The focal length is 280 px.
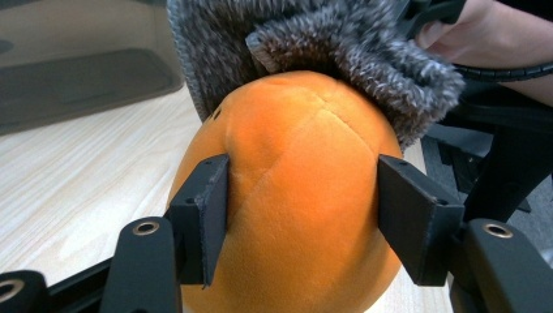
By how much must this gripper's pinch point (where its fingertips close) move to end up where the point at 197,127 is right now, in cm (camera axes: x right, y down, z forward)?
(-8.7, -3.5, 16.6)

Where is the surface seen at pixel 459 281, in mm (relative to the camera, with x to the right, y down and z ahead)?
(42, 29, 64)

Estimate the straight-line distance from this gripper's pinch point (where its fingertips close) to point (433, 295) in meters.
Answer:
0.151

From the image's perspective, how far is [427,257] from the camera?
0.229ft

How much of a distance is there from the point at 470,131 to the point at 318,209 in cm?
148.7

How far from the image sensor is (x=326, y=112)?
0.087 m

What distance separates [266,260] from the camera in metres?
0.081

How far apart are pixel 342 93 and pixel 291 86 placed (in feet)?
0.053

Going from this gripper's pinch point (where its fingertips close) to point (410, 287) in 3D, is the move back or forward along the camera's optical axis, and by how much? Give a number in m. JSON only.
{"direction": "forward", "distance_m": 0.078}

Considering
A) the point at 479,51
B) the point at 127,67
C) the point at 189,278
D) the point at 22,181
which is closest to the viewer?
the point at 189,278

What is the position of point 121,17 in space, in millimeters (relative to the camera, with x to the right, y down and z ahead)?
(-141, -127, 258)

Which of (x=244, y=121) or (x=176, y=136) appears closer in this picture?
(x=244, y=121)

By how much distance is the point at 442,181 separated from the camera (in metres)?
1.207

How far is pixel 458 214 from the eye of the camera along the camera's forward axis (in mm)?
67

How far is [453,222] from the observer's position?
67 millimetres

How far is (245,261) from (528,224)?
140.2 cm

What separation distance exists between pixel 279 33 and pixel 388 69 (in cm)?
4.3

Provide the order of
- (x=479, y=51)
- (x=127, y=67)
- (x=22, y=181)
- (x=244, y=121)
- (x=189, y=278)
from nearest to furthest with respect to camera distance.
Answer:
(x=189, y=278), (x=244, y=121), (x=22, y=181), (x=479, y=51), (x=127, y=67)

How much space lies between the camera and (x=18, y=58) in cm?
24.5

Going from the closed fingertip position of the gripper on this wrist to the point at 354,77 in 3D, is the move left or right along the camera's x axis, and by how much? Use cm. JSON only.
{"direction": "right", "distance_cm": 1.8}

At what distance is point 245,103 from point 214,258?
0.159ft

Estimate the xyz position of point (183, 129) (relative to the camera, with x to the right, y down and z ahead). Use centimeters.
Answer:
(-8.9, -2.5, 27.3)

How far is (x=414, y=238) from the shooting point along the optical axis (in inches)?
2.87

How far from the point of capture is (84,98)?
0.273 meters

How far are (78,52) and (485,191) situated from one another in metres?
0.547

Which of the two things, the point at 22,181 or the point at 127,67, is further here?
the point at 127,67
